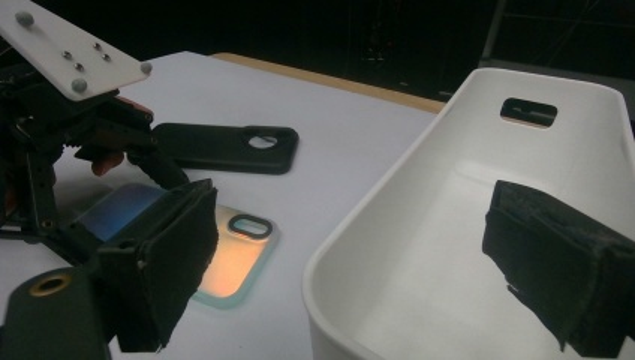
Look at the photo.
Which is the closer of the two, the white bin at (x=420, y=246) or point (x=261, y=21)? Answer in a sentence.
Of the two, the white bin at (x=420, y=246) and point (x=261, y=21), the one nearest the camera is the white bin at (x=420, y=246).
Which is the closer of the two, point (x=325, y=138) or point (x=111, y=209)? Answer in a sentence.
Of the two, point (x=325, y=138) and point (x=111, y=209), the one nearest the camera is point (x=111, y=209).
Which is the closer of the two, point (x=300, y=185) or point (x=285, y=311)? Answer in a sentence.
Of the two, point (x=300, y=185) and point (x=285, y=311), the one nearest the camera is point (x=285, y=311).
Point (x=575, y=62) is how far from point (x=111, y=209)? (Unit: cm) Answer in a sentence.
Point (x=111, y=209) and point (x=575, y=62) are 193.7 cm apart.
